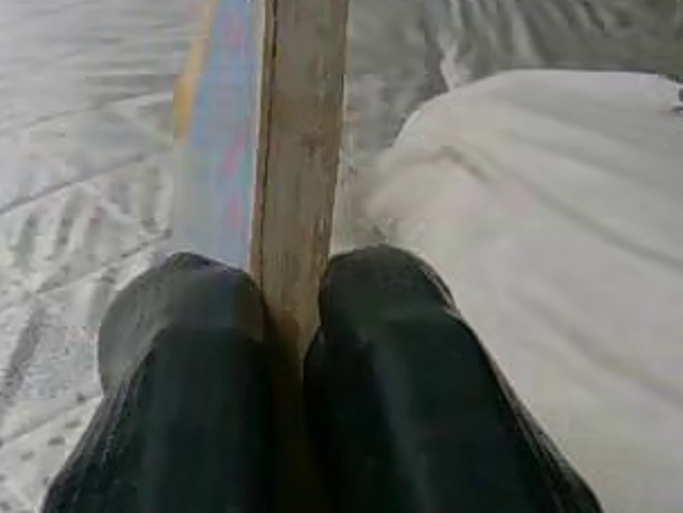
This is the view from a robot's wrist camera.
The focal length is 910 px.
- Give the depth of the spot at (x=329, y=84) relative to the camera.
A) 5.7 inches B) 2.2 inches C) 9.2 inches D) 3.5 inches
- D
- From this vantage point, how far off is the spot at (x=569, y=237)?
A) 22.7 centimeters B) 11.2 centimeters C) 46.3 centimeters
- C
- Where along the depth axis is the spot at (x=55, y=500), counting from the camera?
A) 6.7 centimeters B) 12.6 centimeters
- A
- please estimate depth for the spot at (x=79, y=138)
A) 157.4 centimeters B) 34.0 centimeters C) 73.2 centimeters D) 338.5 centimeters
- C
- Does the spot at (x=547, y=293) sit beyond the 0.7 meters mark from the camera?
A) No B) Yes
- A
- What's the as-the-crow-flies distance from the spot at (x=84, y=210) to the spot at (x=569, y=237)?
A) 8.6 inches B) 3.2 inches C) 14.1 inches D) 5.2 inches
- C
